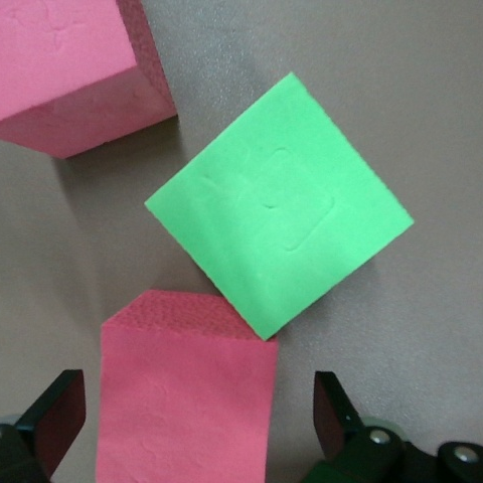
To end up at the red foam cube at (185, 404), should the green foam cube at (280, 226) be nudged left or right?
=> left
which way does the green foam cube at (280, 226) move in the image to get to the red foam cube at (185, 404), up or down?
=> down
